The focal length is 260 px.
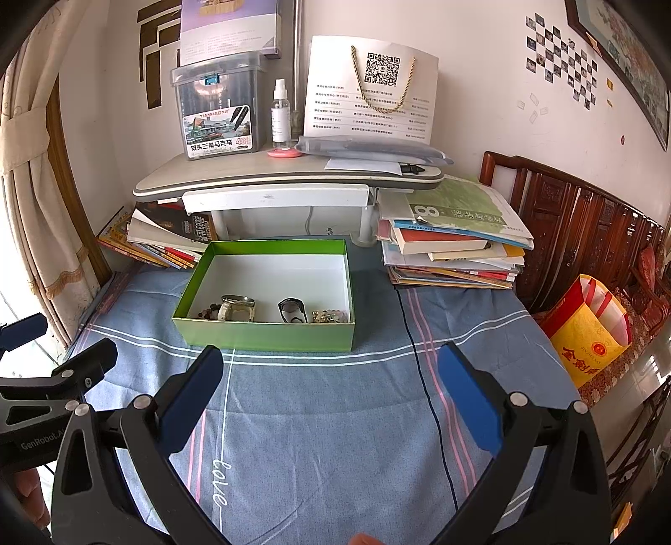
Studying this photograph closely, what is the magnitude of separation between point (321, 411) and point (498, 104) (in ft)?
2.539

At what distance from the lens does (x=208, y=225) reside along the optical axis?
0.572 metres

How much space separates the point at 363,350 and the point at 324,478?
0.678 feet

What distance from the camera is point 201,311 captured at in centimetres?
42.3

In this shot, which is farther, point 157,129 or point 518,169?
point 518,169

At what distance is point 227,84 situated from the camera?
1.005 feet

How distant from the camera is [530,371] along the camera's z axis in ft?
1.101

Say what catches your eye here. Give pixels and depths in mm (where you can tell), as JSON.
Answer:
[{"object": "yellow bag", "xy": [587, 330]}, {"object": "black watch", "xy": [291, 310], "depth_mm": 443}, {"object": "black cable", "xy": [422, 378]}, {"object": "dark bead bracelet", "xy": [207, 312]}, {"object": "pale watch", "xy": [237, 308], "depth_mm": 426}, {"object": "green box", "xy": [268, 336], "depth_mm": 357}]

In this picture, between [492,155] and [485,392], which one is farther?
[492,155]

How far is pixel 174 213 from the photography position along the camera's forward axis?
1.729ft

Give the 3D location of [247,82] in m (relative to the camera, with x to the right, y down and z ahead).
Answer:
(-0.135, -0.302, 0.311)

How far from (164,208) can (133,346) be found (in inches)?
13.11

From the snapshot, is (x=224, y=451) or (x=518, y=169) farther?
(x=518, y=169)

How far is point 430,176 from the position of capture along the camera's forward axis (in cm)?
31.9

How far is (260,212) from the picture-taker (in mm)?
628

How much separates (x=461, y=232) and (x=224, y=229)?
50.4 centimetres

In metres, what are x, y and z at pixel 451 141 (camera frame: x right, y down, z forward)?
(0.293, -0.323, 0.526)

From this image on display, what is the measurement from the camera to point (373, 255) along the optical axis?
583 millimetres
